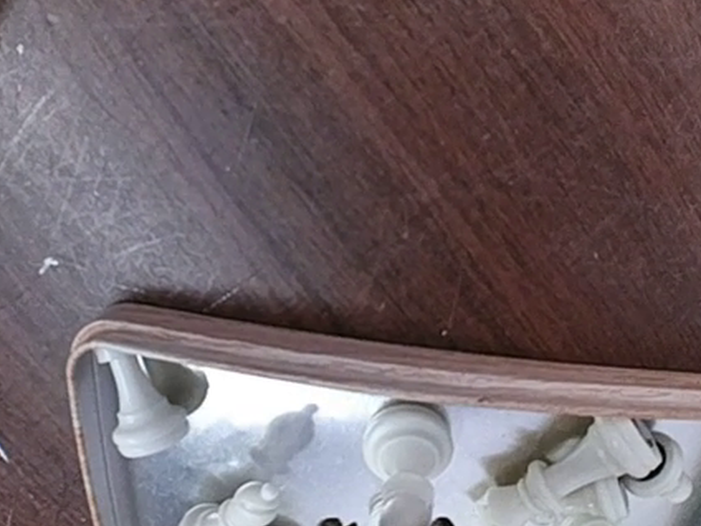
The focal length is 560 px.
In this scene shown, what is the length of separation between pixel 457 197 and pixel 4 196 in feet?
0.332

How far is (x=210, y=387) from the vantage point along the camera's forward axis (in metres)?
0.120

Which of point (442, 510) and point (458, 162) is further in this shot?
point (442, 510)

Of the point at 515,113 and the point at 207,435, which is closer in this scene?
the point at 515,113

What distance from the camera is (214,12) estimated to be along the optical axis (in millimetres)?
97

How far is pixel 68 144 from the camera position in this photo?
10.8 cm

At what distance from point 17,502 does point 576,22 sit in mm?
198

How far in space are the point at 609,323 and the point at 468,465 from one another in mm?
45

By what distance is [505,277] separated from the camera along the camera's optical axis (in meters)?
0.109

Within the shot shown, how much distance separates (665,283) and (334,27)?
85 mm

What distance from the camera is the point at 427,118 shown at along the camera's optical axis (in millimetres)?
100

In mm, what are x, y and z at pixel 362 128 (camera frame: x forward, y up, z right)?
(102, 25, 2)

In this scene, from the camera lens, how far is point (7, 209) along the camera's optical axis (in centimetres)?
11.4

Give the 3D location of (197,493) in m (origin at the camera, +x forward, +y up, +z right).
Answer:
(0.132, -0.059, -0.039)

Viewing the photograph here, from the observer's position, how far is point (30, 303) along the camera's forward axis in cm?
12.1

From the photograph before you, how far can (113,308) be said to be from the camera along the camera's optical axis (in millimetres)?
116

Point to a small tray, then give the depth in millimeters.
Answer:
[417, 374], 106 millimeters
